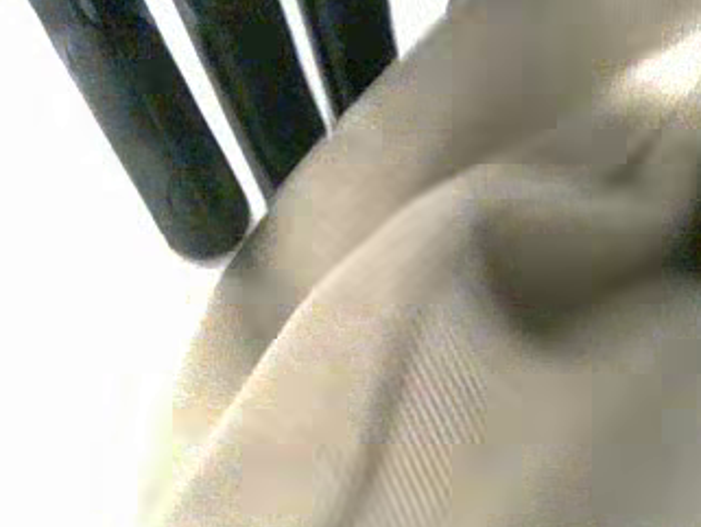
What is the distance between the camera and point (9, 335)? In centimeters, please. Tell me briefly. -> From the lens, point (9, 335) is about 60.4 cm away.
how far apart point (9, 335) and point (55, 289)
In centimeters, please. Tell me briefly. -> The distance separating point (9, 335) and point (55, 289) is roughly 4.3 cm.
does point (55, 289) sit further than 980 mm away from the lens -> No
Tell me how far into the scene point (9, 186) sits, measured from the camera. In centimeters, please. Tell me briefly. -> The camera is separated from point (9, 186) by 63.0 cm.
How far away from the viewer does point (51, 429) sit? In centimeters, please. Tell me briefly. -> Point (51, 429) is at a depth of 59.9 cm.
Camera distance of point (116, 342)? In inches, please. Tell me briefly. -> In camera coordinates, point (116, 342) has a depth of 24.9 in.
